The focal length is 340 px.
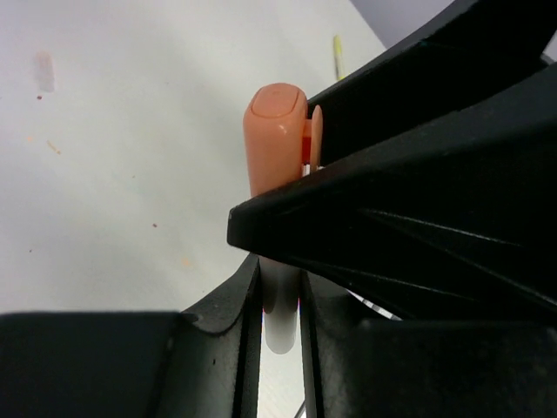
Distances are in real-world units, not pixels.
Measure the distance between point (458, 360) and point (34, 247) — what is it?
0.281 m

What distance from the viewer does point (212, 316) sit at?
0.077 m

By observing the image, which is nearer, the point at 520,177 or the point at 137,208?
the point at 520,177

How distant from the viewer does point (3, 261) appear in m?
0.226

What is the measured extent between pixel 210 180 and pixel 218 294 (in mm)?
252

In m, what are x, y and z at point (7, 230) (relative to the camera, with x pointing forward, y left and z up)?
(0.232, 0.190, -0.013)

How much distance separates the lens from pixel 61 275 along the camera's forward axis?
0.240m

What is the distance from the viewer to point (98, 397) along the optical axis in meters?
0.030

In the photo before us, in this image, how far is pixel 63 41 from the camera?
0.300 metres

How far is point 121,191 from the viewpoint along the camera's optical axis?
0.283 m

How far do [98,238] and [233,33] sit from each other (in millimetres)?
302

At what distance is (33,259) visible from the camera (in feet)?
0.770

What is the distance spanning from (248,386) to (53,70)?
0.324 m

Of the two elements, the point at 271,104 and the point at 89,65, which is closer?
the point at 271,104

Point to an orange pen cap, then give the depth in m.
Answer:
(275, 135), 0.077 m

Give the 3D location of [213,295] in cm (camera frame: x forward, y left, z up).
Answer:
(9.2, 1.9, -2.3)

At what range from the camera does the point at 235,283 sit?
0.329ft

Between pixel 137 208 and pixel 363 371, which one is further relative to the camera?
pixel 137 208
